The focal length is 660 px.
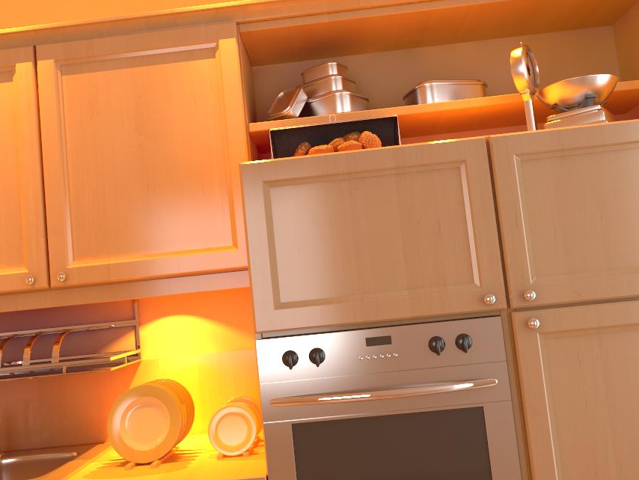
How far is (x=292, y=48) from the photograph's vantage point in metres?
2.10

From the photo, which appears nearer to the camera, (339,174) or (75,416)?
(339,174)

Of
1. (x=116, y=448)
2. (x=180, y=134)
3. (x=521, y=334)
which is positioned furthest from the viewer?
(x=180, y=134)

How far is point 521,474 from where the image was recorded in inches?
60.5

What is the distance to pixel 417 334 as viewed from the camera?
5.10 feet

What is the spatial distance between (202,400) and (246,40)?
1.14 meters

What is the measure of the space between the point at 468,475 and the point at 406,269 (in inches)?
19.2

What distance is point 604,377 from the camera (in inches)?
60.7

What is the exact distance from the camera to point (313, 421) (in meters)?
1.55

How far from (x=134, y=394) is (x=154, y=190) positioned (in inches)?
22.4

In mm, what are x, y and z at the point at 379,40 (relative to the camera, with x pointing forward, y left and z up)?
(2115, -192, 637)

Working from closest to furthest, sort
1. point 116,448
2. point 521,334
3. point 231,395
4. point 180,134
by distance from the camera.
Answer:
point 521,334 < point 116,448 < point 180,134 < point 231,395

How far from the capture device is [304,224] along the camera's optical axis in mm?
1589

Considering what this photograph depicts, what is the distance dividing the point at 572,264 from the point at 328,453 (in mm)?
716

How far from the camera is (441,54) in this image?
2.22 m

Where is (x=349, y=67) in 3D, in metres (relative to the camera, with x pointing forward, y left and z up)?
(2.22, -0.10, 0.58)

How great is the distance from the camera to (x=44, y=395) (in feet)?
7.08

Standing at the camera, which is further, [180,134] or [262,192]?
[180,134]

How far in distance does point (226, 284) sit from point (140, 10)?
3.47 ft

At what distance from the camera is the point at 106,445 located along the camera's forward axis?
6.68 feet

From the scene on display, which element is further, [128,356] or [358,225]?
[128,356]

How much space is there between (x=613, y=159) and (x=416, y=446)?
817 mm

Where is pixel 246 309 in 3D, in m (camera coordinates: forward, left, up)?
(2.16, 0.24, -0.23)
